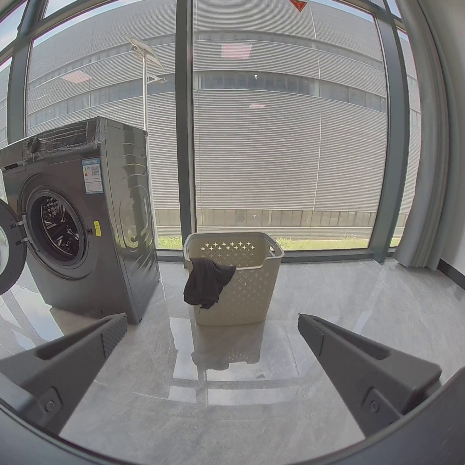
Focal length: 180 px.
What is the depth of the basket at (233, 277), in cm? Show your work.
True span: about 42.2 cm
Edges: (233, 232), (235, 324)
Apparent span = sqrt((235 - 233)^2 + (324 - 232)^2) = 92 px
Depth = focal length * true span / apparent span = 180 * 42.2 / 92 = 82.6 cm
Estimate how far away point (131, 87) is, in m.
1.006
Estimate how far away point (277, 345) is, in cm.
63.9
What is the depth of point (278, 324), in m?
0.748
